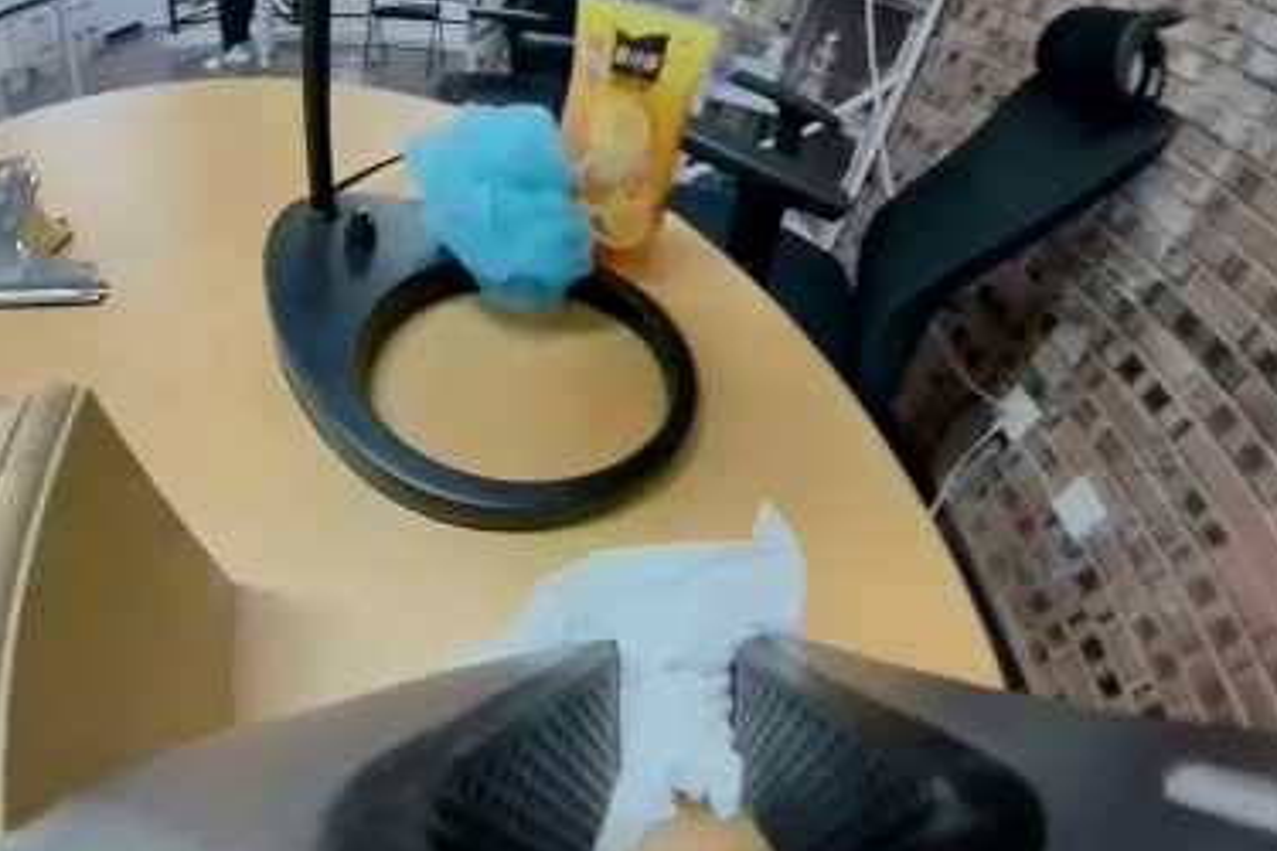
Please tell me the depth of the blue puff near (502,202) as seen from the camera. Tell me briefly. Looks like 203 mm.
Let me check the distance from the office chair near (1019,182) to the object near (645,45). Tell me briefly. Roughly 677 mm.
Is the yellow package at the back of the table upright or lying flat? Upright
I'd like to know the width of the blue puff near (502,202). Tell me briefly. 69 mm, roughly.
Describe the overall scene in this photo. A gripper holds a crumpled white tissue or cloth over a light wooden table. On the table are a black ring-shaped stand with a pole, a fluffy blue puff and a yellow package with citrus pictures. A black chair and a brick-patterned wall are on the right.
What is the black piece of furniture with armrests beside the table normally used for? It is normally used for sitting on.
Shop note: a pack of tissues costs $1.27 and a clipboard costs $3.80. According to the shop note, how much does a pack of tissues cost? $1.27
